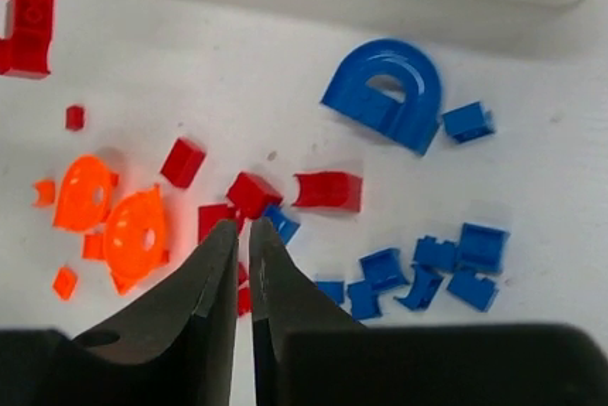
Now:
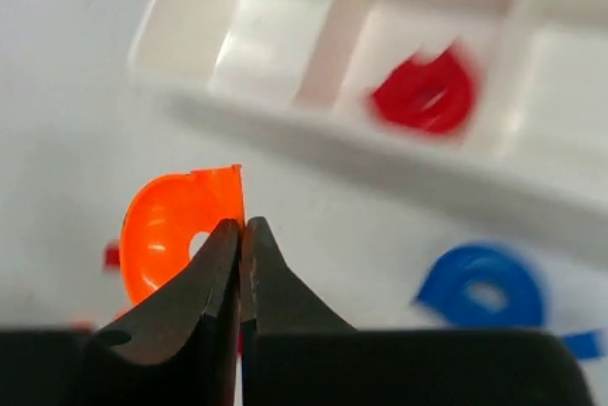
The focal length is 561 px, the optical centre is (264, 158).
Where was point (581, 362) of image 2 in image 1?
[469, 143]
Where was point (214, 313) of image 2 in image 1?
on the gripper
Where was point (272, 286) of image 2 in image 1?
on the gripper
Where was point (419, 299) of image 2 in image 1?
[325, 102]
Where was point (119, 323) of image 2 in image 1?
on the gripper
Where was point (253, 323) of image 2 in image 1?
on the gripper
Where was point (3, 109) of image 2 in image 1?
out of view
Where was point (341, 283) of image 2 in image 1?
[260, 102]
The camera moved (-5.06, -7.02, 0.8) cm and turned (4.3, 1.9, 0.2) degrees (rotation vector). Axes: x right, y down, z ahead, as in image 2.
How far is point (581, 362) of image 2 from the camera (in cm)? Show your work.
Same point in image 1: (469, 143)
Lens distortion: small
Without the rotation = (469, 143) rotated by (-4.3, -1.9, -0.2) degrees = (448, 184)
Shift in y = 184 − 362 = -178 px
Pixels from centre = 184 − 158 = 26 px
Depth = (focal length × move down − pixels from centre × move ahead) ÷ shift = (561 × (-7.02) − 26 × 0.8) ÷ (-178) = (-3938.22 − 20.8) ÷ (-178) = -3959.02 ÷ (-178) = 22.2 cm
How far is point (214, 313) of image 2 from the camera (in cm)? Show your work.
Same point in image 1: it moves with the camera, so can't triangulate
Estimated depth ≈ 8.4 cm
